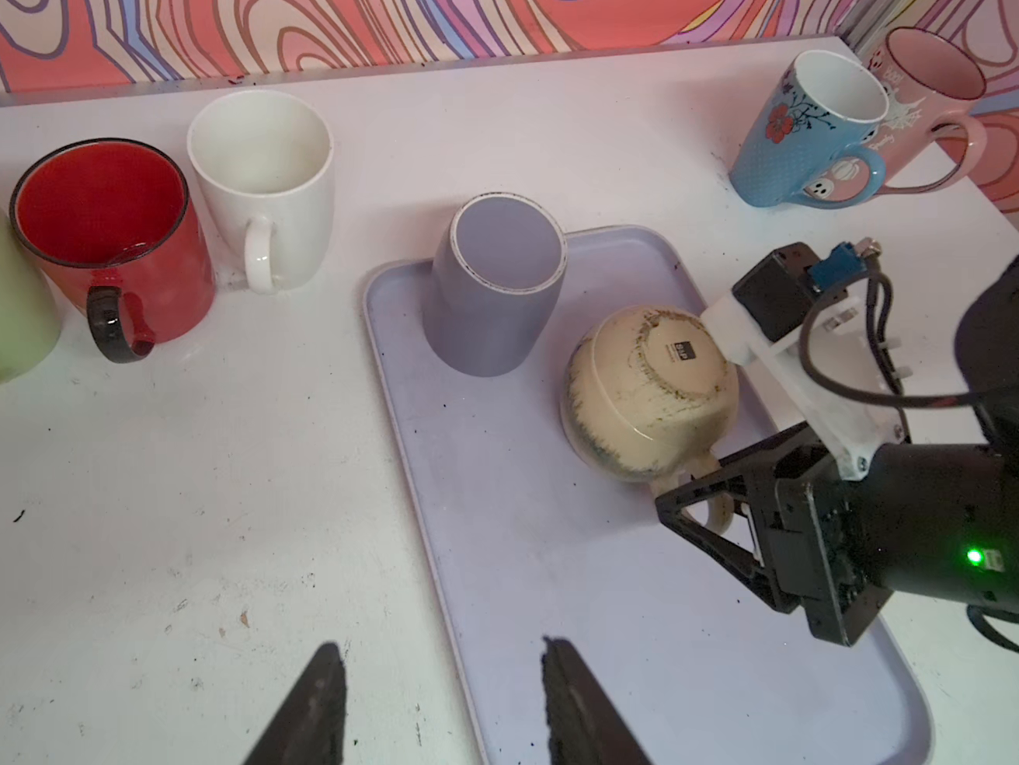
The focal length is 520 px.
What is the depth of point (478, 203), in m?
0.324
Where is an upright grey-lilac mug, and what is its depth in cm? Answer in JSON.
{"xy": [493, 298], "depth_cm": 30.2}
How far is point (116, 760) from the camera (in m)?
0.254
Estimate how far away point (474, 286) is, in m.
0.300
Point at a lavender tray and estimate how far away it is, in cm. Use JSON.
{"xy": [501, 581], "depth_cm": 31.5}
